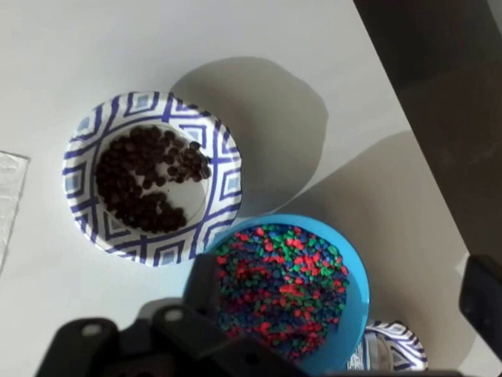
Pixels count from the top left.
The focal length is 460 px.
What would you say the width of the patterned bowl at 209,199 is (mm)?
Looks like 149 millimetres.
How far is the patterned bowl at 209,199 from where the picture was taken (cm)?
Roughly 42.9 centimetres from the viewpoint.
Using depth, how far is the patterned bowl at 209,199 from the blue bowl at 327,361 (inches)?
Roughly 7.6 inches.
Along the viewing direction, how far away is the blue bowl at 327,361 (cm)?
The depth is 44.1 centimetres.
